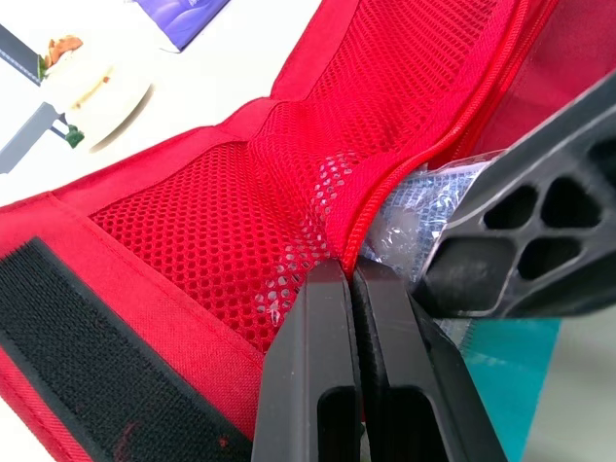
distance to point (363,27) minus distance to the black fastening strip located at (90,335) (inches): 3.3
point (546,362)/point (470,51) farther from lens: point (470,51)
sensor-to-point (197,352) distance (inches): 3.8
